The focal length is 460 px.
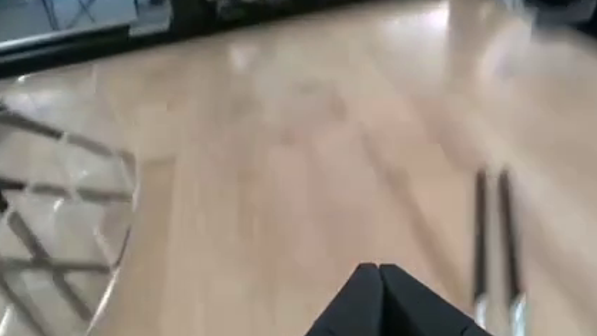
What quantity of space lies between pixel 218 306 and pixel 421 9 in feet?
1.51

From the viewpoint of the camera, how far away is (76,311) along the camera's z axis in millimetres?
245

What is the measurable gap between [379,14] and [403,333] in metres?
0.55

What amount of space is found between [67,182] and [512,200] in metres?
0.31

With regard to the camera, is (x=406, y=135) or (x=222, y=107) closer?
(x=406, y=135)

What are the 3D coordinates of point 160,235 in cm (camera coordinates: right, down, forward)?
(-8.4, 4.2, 28.7)

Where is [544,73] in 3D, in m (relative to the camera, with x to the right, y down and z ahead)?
(0.207, -0.080, 0.378)

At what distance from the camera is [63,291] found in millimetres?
250

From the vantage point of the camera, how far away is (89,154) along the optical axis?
1.280ft

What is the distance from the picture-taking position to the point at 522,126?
1.043 ft

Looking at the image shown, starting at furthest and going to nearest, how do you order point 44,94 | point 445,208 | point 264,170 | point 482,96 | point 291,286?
point 44,94, point 482,96, point 264,170, point 445,208, point 291,286

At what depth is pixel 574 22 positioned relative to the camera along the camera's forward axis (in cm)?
43.8

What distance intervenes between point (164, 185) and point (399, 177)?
0.538 ft

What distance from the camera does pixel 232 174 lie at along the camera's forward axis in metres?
0.33

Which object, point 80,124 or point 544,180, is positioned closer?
point 544,180

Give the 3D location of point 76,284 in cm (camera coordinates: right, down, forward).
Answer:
(-12.5, 6.6, 26.4)

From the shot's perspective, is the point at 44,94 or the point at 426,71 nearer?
the point at 426,71

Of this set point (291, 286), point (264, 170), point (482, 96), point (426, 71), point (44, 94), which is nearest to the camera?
point (291, 286)

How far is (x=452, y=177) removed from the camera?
0.933 feet

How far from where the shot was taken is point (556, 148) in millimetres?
291

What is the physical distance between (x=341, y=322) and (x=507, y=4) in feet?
1.81

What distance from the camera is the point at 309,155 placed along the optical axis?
333 mm

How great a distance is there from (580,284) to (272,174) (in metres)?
0.20
